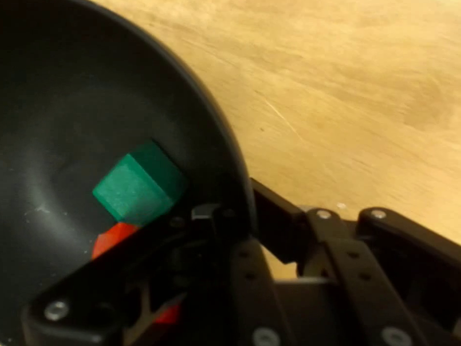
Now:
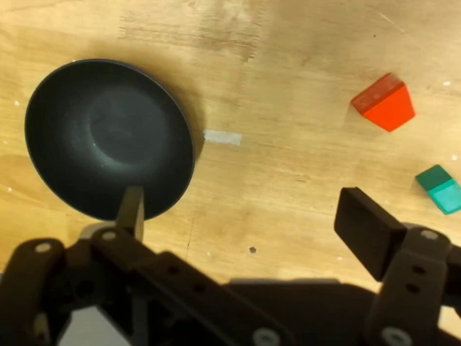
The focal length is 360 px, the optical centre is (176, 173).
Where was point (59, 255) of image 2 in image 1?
on the gripper
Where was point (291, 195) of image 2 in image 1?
hidden
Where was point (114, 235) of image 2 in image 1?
on the gripper
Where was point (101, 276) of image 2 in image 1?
on the gripper
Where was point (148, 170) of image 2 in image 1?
out of view
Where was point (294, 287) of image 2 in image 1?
on the gripper
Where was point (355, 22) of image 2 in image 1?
[241, 108]
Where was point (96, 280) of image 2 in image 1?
on the gripper
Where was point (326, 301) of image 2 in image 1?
on the gripper
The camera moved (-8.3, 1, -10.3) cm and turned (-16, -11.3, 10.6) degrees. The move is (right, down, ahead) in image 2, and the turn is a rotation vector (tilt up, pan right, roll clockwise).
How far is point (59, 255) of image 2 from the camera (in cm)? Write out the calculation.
Match in image 1: it moves with the camera, so can't triangulate
Estimated depth ≈ 10.4 cm
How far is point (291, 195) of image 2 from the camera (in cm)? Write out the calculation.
Match in image 1: hidden, so can't triangulate
Estimated depth ≈ 41.3 cm
